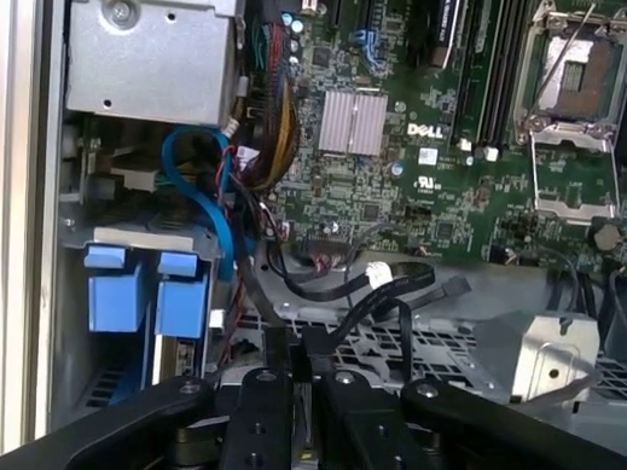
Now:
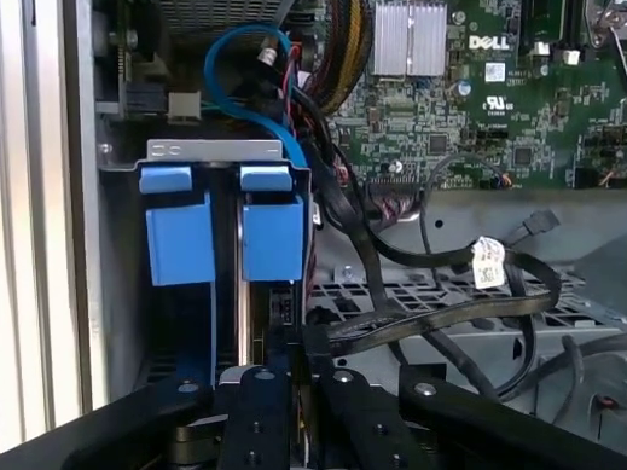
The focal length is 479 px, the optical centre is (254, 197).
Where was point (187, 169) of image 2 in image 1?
[122, 251]
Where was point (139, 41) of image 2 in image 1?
[102, 143]
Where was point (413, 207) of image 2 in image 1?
[344, 262]
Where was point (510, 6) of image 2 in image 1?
[447, 101]
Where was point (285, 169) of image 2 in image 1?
[194, 258]
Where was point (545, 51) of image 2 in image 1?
[467, 147]
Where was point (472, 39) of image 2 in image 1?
[411, 126]
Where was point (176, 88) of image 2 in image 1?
[140, 162]
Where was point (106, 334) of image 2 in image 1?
[56, 363]
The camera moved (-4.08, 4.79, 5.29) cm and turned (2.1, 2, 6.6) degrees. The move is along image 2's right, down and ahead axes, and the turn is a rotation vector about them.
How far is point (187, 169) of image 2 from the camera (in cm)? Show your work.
Match in image 1: (122, 251)
Lens distortion: small
Corrected for the turn = (122, 251) rotated by (-2.1, -2, -6.6) degrees = (111, 286)
Parallax in y = 286 − 169 = 117 px
Pixels from centre = 286 − 197 = 89 px
Depth = (focal length × move down − pixels from centre × move ahead) ÷ parallax = (479 × 4.79 − 89 × 5.29) ÷ 117 = (2294.41 − 470.81) ÷ 117 = 1823.6 ÷ 117 = 15.6 cm
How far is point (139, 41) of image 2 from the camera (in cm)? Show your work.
Match in image 1: (102, 143)
Lens distortion: small
Corrected for the turn = (102, 143) rotated by (-2.1, -2, -6.6) degrees = (80, 179)
Parallax in y = 179 − 41 = 138 px
Pixels from centre = 179 − 197 = -18 px
Depth = (focal length × move down − pixels from centre × move ahead) ÷ parallax = (479 × 4.79 − (-18) × 5.29) ÷ 138 = (2294.41 − (-95.22)) ÷ 138 = 2389.63 ÷ 138 = 17.3 cm
